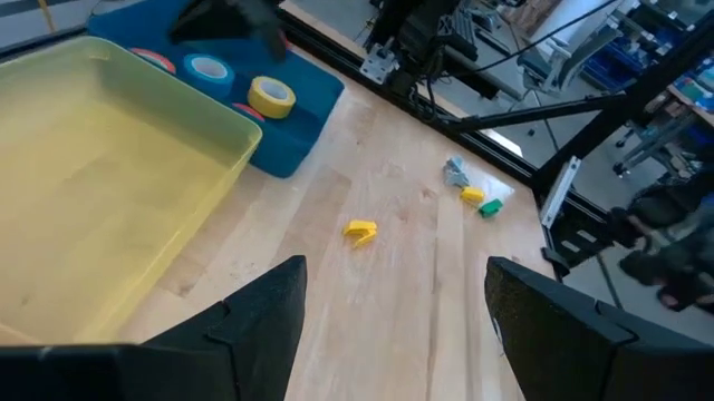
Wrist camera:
What's the distance between the blue roll at x=209, y=70 and the yellow roll at x=271, y=95? Answer in centimeters. A rough figure will do.
8 cm
What's the distance between the yellow bin at x=123, y=167 and the point at x=501, y=186? Answer in centimeters. A rough figure will do.
62 cm
What's the distance between the point at x=552, y=74 and the point at x=523, y=372? Answer in centimeters. A rough figure will do.
400 cm
What's the distance between the point at x=356, y=185 and the point at x=428, y=178? Answer in centimeters. A rough figure will do.
16 cm
